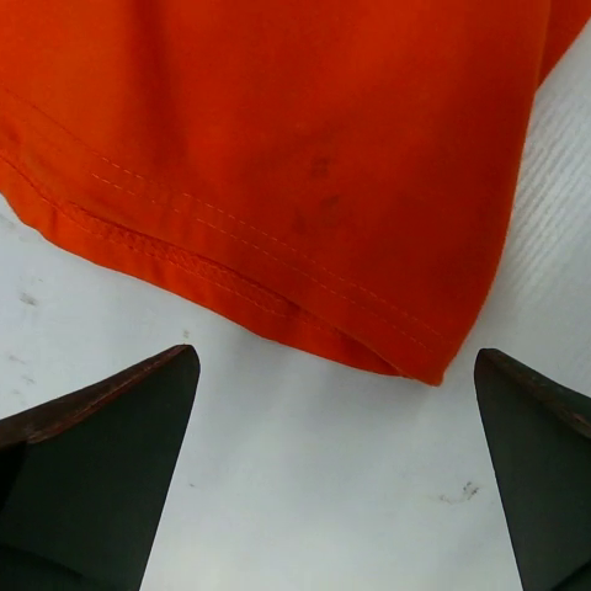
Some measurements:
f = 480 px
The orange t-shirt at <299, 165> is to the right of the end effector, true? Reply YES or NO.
NO.
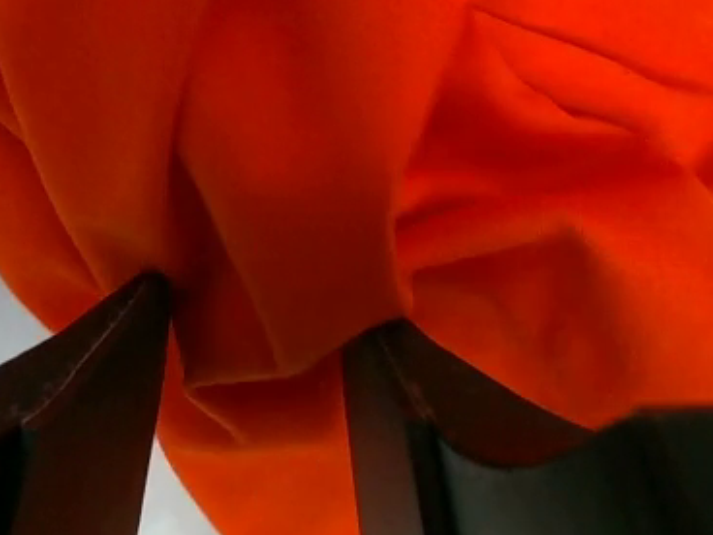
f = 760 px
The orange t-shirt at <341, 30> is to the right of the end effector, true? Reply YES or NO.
YES.
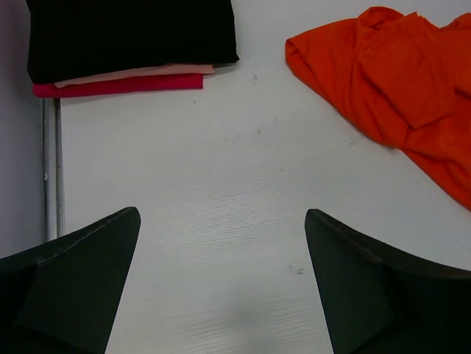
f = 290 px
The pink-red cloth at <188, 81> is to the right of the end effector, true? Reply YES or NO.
NO.
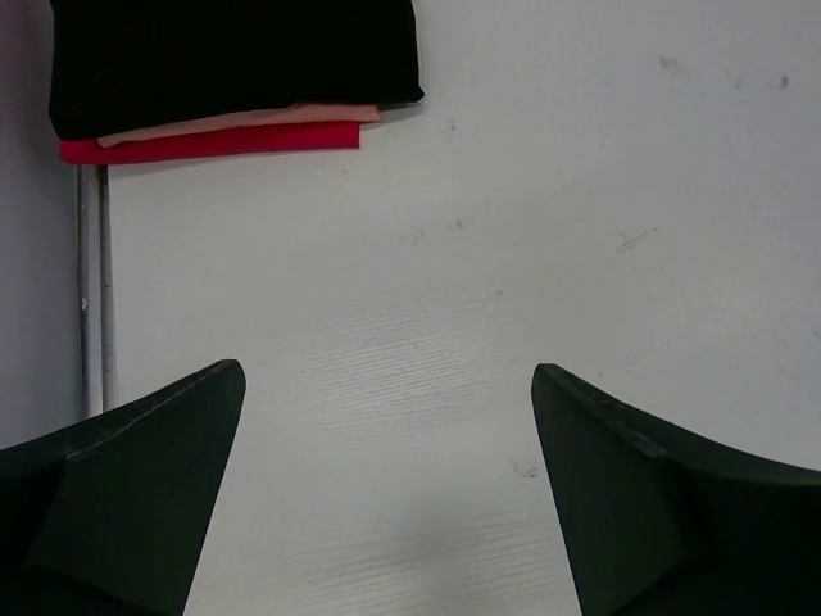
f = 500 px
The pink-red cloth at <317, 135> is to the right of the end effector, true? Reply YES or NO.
NO.
